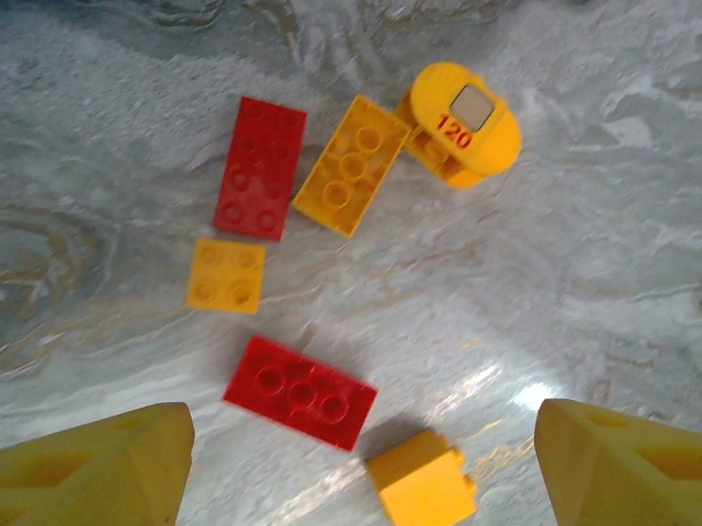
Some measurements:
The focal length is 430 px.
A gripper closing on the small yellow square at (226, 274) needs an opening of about 3cm.
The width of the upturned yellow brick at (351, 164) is 3cm.
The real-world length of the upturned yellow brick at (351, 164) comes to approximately 7cm.
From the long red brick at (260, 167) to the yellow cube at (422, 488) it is 16cm.
